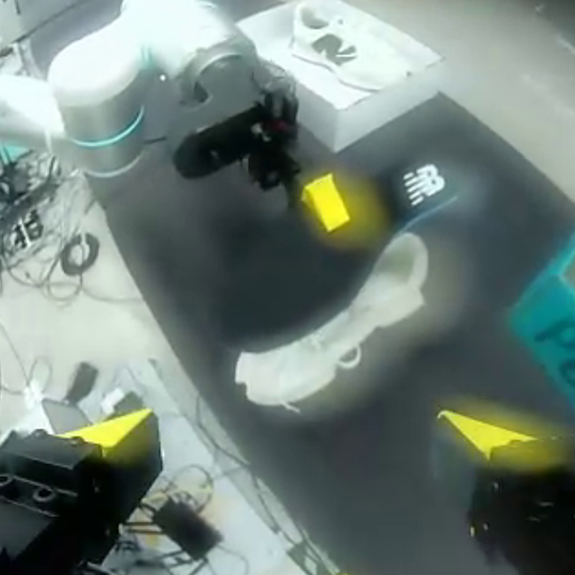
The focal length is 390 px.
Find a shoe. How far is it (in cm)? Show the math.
Pixel: (333, 329)
Endpoints: (248, 397), (428, 261)
Size in the image = sqrt((428 - 248)^2 + (397 - 261)^2) = 226 px
Actual size: about 27.6 cm
Depth = focal length * actual size / size in the image = 390 * 27.6 / 226 = 47.6 cm
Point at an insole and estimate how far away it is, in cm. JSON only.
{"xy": [415, 187], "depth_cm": 31.3}
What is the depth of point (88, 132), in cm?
34.8
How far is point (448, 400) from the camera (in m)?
0.48
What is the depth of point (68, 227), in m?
1.53
